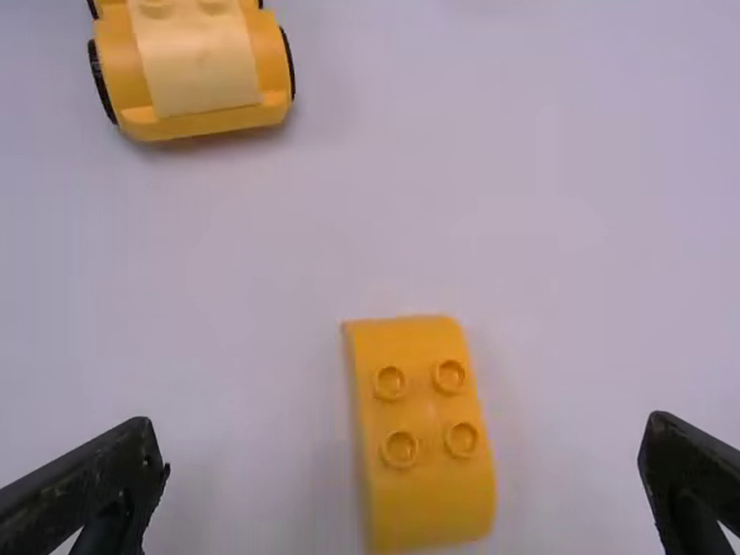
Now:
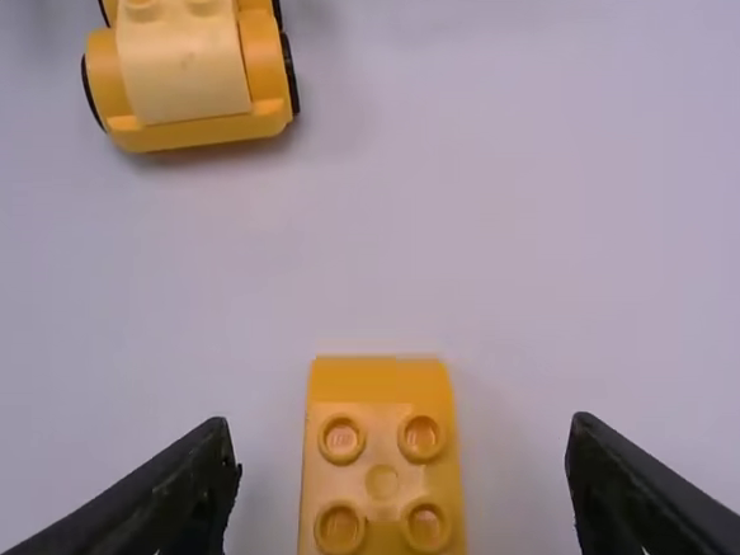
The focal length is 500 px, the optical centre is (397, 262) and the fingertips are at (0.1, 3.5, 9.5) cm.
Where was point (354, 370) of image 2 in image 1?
[388, 330]
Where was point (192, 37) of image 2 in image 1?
[207, 35]
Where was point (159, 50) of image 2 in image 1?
[177, 48]
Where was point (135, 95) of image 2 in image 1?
[156, 91]
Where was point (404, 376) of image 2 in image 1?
[429, 332]
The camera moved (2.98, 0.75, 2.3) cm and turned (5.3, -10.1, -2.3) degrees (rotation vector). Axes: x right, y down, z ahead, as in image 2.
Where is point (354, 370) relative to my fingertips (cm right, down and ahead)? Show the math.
Same point in image 1: (388, 330)
Lens distortion: small
With the camera's turn undone = (388, 330) rotated by (-5.3, 10.1, 2.3) degrees = (474, 380)
Disparity in x = 474 - 354 = 120 px
Pixels from centre = 474 - 397 = 77 px
Depth = (focal length · move right - pixels from centre · move ahead) / disparity = (500 · 2.98 - 77 · 2.3) / 120 = (1490 - 177.1) / 120 = 1312.9 / 120 = 10.9 cm
Right of the camera = (x - centre x) · depth / focal length = (354 - 397) · 10.9 / 500 = -0.9 cm
Down from the camera = (y - centre y) · depth / focal length = (370 - 262) · 10.9 / 500 = 2.4 cm
From the fingertips = (right, down, depth) - fingertips = (-0.9, 2.4, 10.9) - (0.1, 3.5, 9.5) = (-1.0, -1.1, 1.4) cm
Between the fingers? no
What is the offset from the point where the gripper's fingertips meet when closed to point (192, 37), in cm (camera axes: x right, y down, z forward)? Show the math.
Same point in image 1: (207, 35)
Lens distortion: small
With the camera's turn undone = (207, 35) rotated by (-5.3, 10.1, 2.3) degrees = (315, 93)
Disparity in x = 315 - 192 = 123 px
Pixels from centre = 315 - 397 = -82 px
Depth = (focal length · move right - pixels from centre · move ahead) / disparity = (500 · 2.98 - (-82) · 2.3) / 123 = (1490 - (-188.6)) / 123 = 1678.6 / 123 = 13.6 cm
Right of the camera = (x - centre x) · depth / focal length = (192 - 397) · 13.6 / 500 = -5.6 cm
Down from the camera = (y - centre y) · depth / focal length = (37 - 262) · 13.6 / 500 = -6.1 cm
From the fingertips = (right, down, depth) - fingertips = (-5.6, -6.1, 13.6) - (0.1, 3.5, 9.5) = (-5.7, -9.6, 4.1) cm
Between the fingers? no
